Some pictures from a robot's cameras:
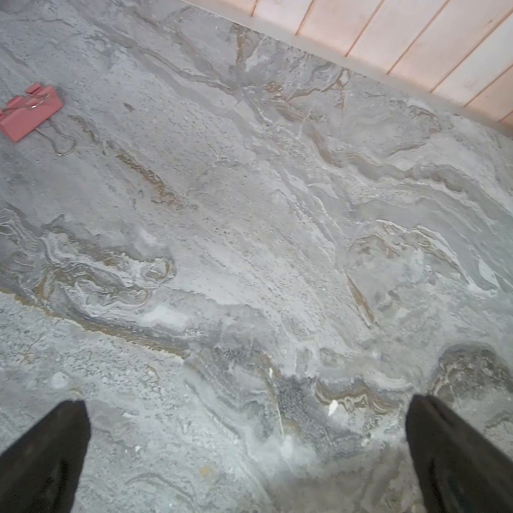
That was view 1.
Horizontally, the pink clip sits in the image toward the left.
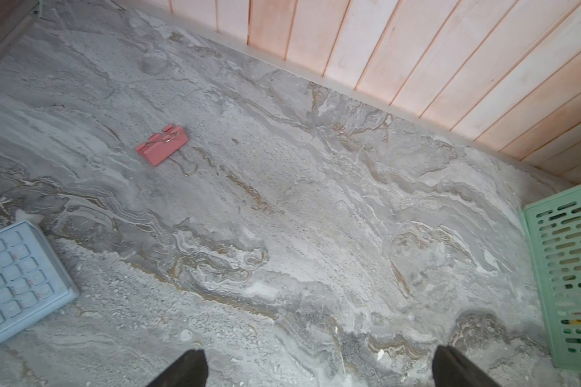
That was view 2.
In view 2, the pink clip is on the left.
